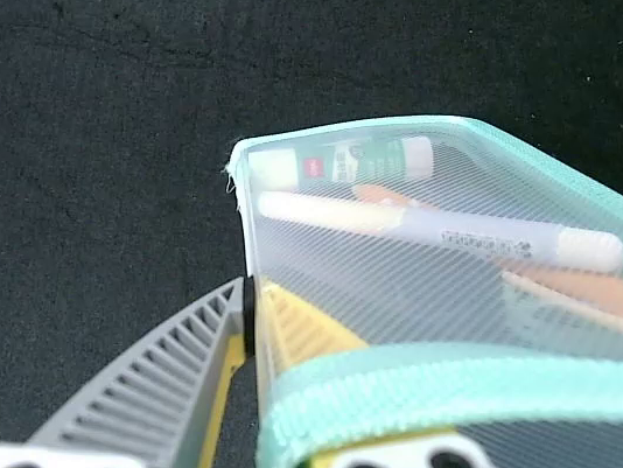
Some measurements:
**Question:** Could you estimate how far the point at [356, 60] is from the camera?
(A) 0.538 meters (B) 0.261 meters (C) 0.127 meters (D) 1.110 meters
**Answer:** B

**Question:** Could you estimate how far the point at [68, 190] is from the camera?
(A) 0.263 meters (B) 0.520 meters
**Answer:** A

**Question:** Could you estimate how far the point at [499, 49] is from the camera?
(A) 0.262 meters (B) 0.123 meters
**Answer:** A

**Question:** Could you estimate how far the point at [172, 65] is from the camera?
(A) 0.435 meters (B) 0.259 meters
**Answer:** B

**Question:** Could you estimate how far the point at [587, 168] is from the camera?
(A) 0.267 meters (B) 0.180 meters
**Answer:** A

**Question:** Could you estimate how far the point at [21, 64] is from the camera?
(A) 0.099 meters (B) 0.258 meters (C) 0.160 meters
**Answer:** B

